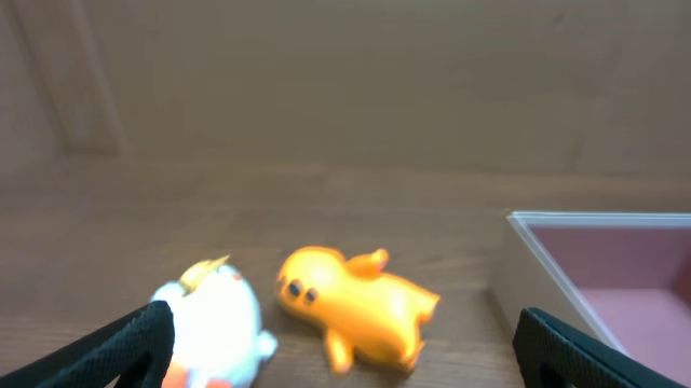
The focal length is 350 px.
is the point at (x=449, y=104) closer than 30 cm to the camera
no
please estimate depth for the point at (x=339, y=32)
The camera sees the point at (x=339, y=32) at a depth of 52.4 cm.
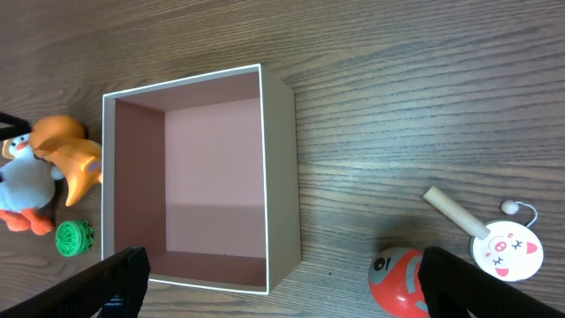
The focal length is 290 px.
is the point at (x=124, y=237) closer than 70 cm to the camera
yes
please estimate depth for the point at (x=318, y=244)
The camera sees the point at (x=318, y=244) at a depth of 30.7 cm.
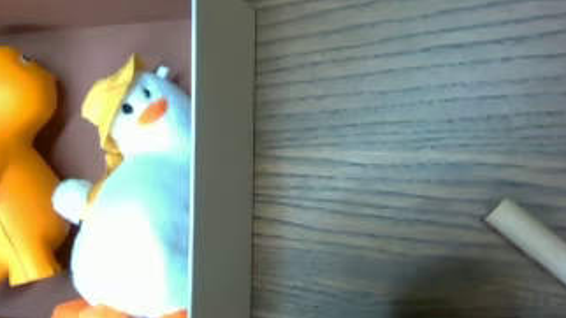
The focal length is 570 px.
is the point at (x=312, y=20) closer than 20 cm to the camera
no
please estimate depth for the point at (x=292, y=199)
The camera sees the point at (x=292, y=199) at a depth of 31.2 cm.
